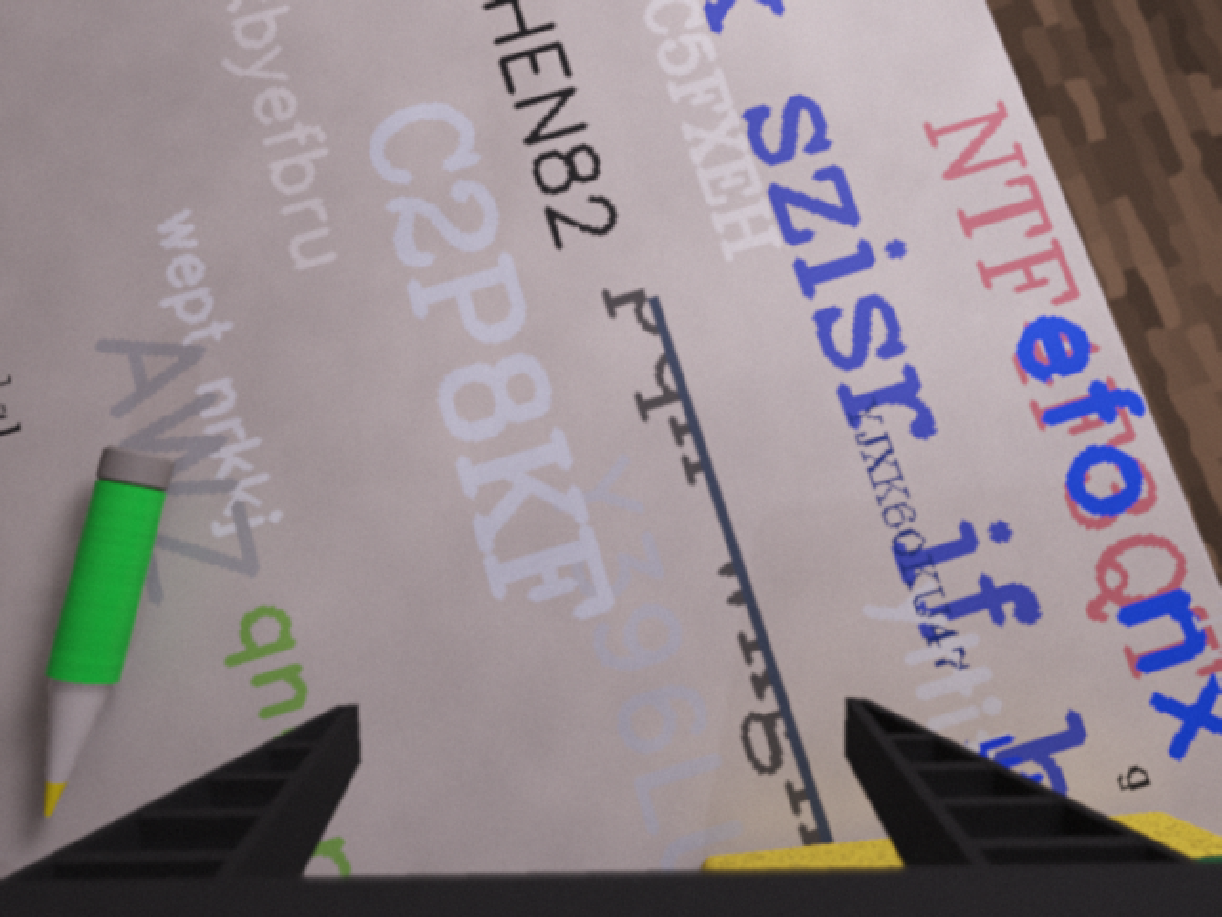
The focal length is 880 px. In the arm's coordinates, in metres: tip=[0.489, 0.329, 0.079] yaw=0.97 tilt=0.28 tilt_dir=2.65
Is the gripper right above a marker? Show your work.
Marker: at (100, 602)
Where the gripper would land: (609, 694)
Offset right in the picture ≈ -0.118 m
Offset up in the picture ≈ 0.024 m
Picture right, in the arm's axes = (cos(yaw), sin(yaw)) = (cos(0.97), sin(0.97)) = (0.565, 0.825)
Picture up, in the arm's axes = (-sin(yaw), cos(yaw)) = (-0.825, 0.565)
Move = offset right × picture right + offset up × picture up = -0.118 × (0.565, 0.825) + 0.024 × (-0.825, 0.565) = (-0.086, -0.084) m
Target = tip + move = (0.489, 0.329) + (-0.086, -0.084) = (0.403, 0.245) m
Length of the move = √((-0.086)² + (-0.084)²) = 0.120 m
Lined up (within 0.02 m)? 0.120 ≥ 0.02, so no
